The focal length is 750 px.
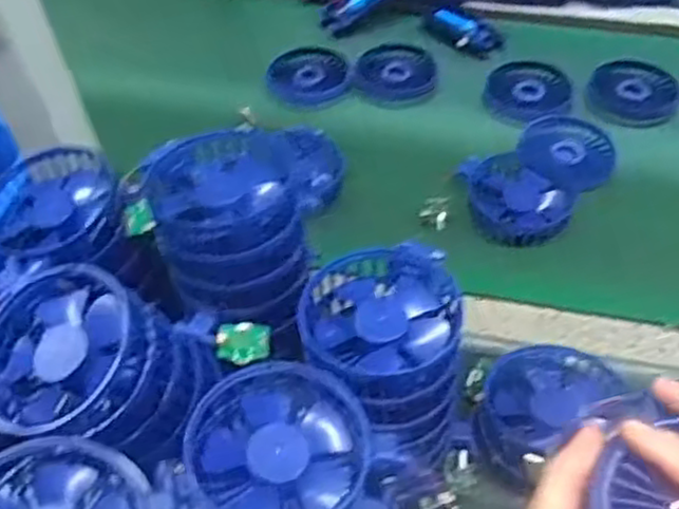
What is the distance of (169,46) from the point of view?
1.044 m

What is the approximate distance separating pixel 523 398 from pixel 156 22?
2.500 ft

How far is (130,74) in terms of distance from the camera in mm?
1039

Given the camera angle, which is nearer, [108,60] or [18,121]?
[18,121]

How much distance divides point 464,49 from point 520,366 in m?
0.394

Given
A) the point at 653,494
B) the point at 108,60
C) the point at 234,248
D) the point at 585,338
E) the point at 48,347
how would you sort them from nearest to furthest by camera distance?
the point at 653,494, the point at 48,347, the point at 234,248, the point at 585,338, the point at 108,60

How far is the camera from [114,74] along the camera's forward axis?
1.031 meters

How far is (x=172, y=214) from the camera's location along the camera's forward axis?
1.578ft

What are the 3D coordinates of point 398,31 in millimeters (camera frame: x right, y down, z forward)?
(63, -240, 808)

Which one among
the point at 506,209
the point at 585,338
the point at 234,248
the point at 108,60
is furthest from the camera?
the point at 108,60

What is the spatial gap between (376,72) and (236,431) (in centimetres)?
47.2

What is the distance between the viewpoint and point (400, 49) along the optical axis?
2.555 feet

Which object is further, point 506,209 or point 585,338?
point 506,209

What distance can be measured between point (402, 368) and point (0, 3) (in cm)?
31.4

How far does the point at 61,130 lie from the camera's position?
19.73 inches

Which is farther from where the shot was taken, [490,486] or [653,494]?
[490,486]

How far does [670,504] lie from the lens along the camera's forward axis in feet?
1.135

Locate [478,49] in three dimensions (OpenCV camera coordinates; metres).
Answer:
(0.146, -0.215, 0.789)

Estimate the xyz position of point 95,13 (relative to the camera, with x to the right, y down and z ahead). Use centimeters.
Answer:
(-32.2, -31.9, 99.3)

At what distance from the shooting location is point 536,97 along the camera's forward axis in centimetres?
74.8

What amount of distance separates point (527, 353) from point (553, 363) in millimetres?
20

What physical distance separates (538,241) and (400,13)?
1.116 ft

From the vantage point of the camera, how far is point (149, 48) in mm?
1035
